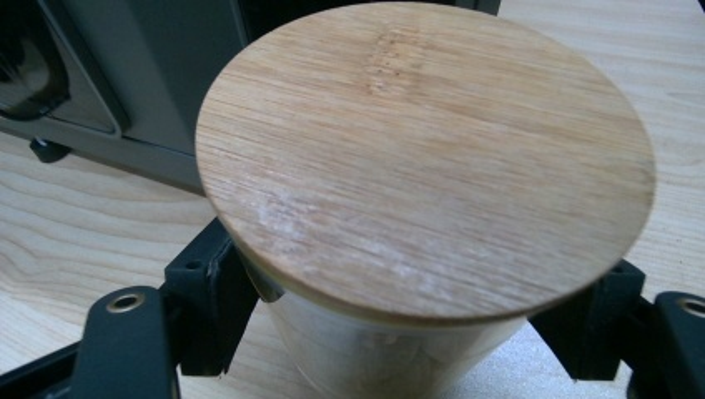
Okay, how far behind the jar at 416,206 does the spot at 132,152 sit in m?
0.108 m.
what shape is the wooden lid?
it's round and flat, like a disc.
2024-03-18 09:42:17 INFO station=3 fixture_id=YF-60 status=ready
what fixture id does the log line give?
YF-60
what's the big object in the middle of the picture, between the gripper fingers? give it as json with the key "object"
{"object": "jar with a wooden lid"}
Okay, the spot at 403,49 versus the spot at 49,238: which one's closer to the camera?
The spot at 403,49.
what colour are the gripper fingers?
black
